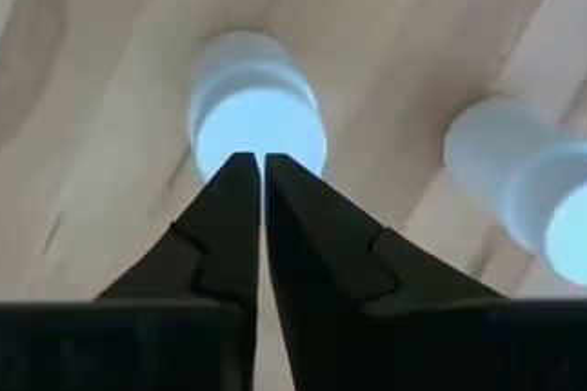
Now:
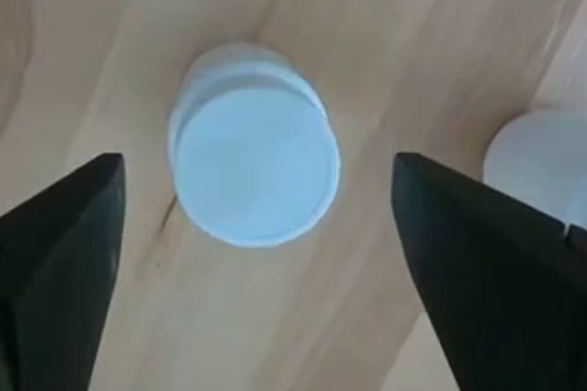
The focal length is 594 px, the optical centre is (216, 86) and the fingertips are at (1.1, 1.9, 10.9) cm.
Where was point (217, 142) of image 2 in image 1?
[231, 130]
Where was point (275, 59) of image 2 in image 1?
[277, 53]
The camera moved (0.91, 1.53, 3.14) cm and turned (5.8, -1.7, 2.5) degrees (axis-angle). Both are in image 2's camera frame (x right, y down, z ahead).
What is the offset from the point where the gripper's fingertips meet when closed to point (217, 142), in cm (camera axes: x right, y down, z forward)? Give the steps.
Same point in image 1: (231, 130)
Lens distortion: small
Without the rotation = (231, 130) rotated by (-5.8, 1.7, -2.5) degrees = (252, 190)
Disparity in y = 190 - 142 = 48 px
Pixels from centre = 190 - 86 = 104 px
Depth = (focal length * move down - pixels from centre * move ahead) / disparity = (594 * 1.53 - 104 * 3.14) / 48 = (908.82 - 326.56) / 48 = 582.26 / 48 = 12.1 cm
Right of the camera = (x - centre x) * depth / focal length = (217 - 216) * 12.1 / 594 = 0.0 cm
Down from the camera = (y - centre y) * depth / focal length = (142 - 86) * 12.1 / 594 = 1.1 cm
From the fingertips = (right, down, depth) - fingertips = (0.0, 1.1, 12.1) - (1.1, 1.9, 10.9) = (-1.1, -0.8, 1.2) cm
Between the fingers? maybe
